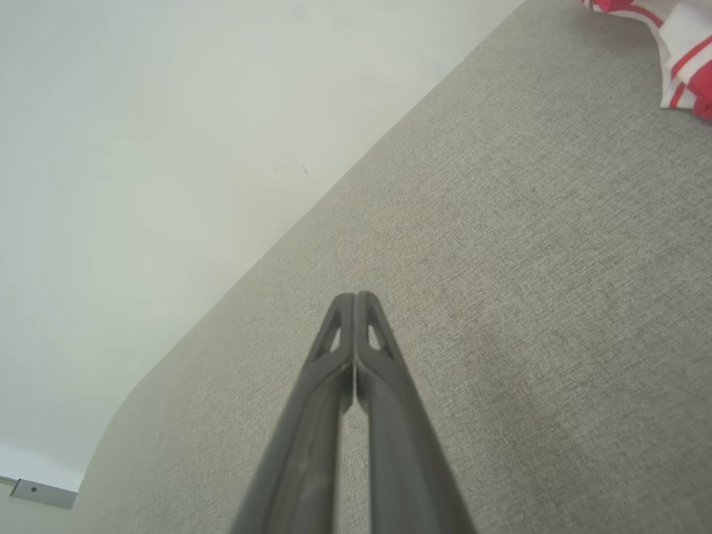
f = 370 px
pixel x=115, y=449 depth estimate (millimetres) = 495
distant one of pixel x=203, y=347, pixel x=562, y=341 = pixel x=203, y=347
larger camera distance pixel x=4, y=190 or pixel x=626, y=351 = pixel x=4, y=190
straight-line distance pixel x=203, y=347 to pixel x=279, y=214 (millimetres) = 284
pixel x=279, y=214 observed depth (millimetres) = 670
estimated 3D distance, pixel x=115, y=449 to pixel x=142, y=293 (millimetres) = 317
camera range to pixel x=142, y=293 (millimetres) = 728
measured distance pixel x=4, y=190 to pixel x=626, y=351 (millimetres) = 836
